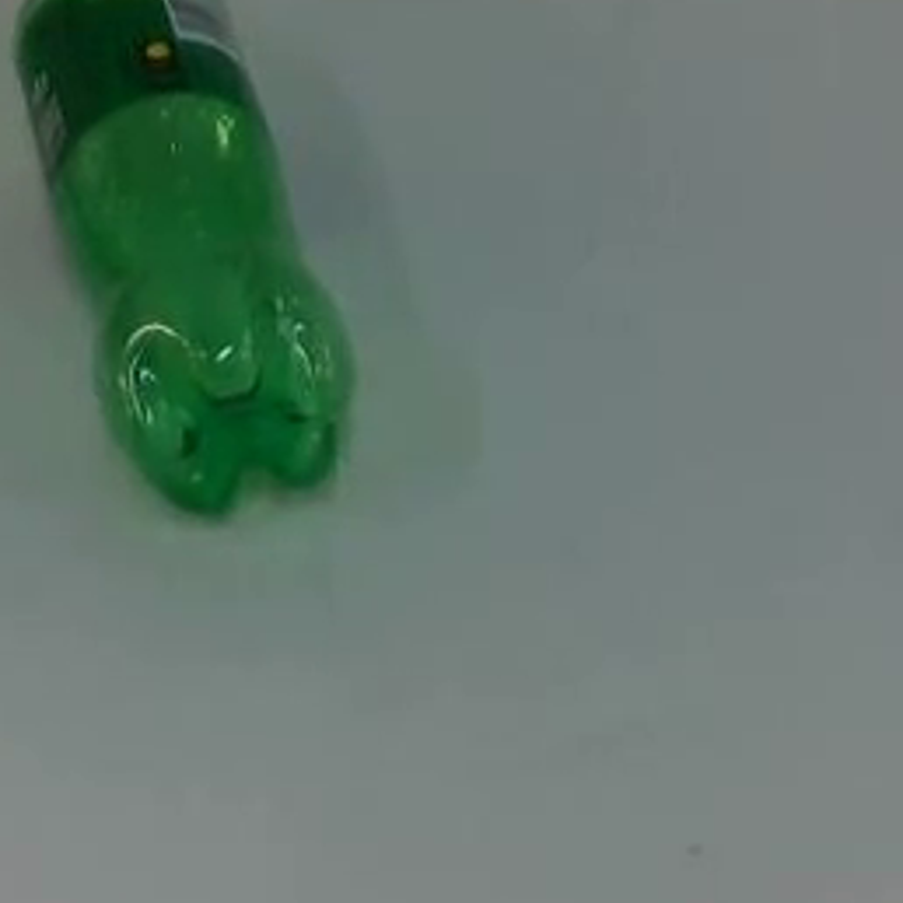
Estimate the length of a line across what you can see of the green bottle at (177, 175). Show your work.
Actual size ≈ 5.6 cm
Endpoints: (58, 209), (270, 149)
Size in the image = √((270 − 58)² + (209 − 149)²) = 220 px
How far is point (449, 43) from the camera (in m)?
0.639
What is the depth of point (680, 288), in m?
0.564
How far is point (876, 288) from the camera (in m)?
0.560
